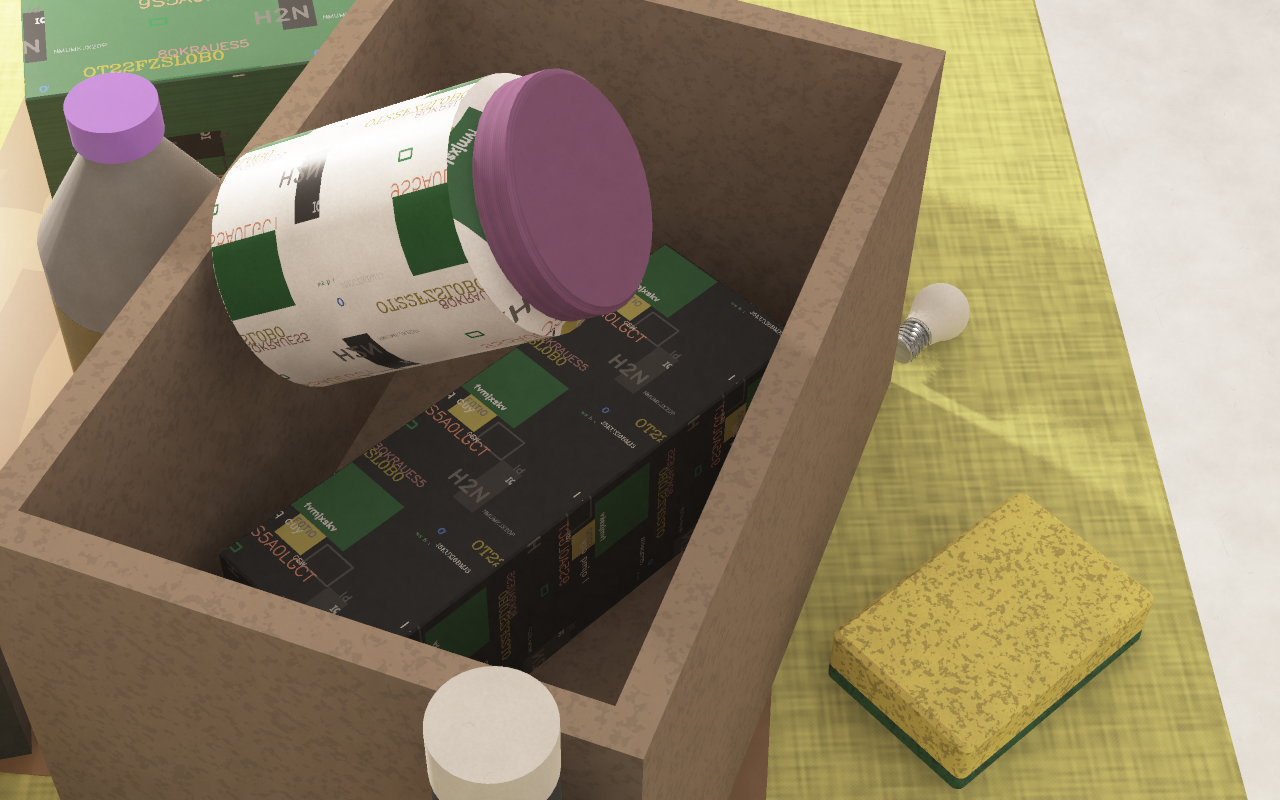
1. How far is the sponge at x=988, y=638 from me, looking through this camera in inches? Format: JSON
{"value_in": 27.7}
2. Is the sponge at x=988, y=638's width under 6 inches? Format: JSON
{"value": true}
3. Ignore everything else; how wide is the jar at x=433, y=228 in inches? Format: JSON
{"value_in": 3.0}
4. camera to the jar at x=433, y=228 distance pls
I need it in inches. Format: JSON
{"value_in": 22.2}
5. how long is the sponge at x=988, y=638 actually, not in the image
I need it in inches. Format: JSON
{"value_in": 4.0}
